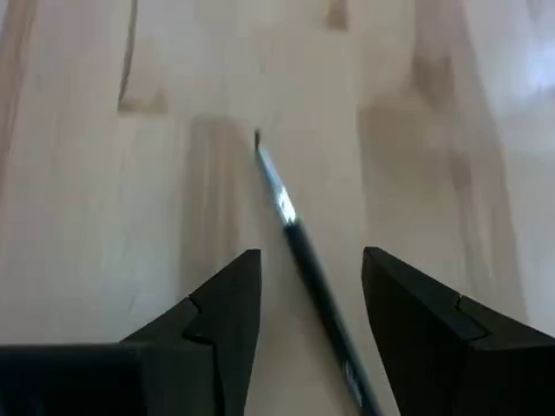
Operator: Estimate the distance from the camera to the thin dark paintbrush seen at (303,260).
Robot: 12.8cm
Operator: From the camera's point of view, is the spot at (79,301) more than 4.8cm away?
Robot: Yes
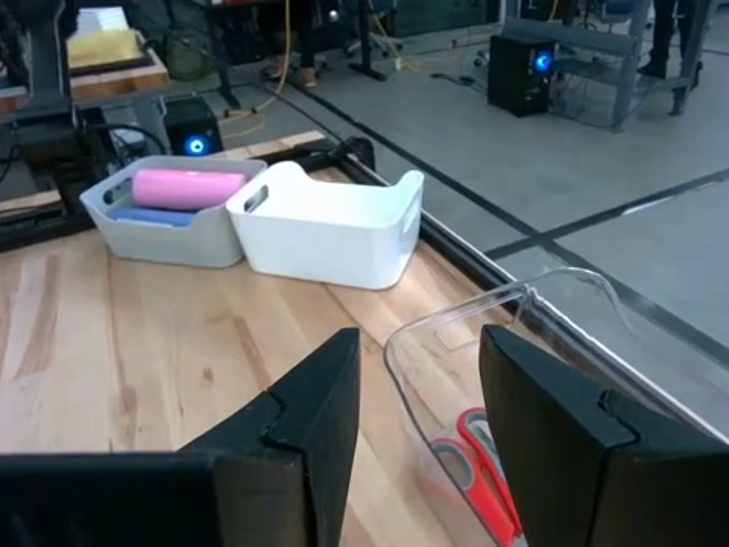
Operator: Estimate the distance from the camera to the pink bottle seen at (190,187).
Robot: 62.4cm
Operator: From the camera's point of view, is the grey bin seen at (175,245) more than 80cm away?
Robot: No
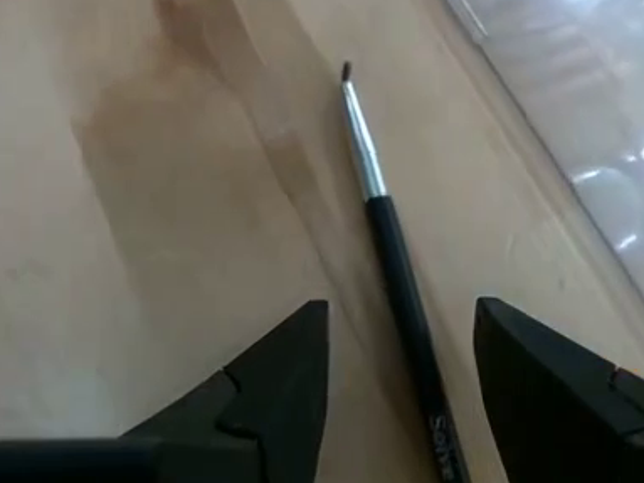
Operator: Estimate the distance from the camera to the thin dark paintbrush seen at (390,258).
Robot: 12.3cm
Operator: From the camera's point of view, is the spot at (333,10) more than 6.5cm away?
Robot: Yes
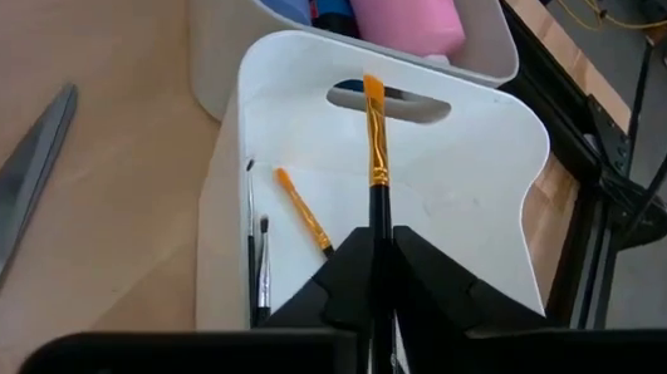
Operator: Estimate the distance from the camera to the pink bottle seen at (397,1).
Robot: 19.3cm
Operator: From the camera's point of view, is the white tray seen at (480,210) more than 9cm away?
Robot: Yes
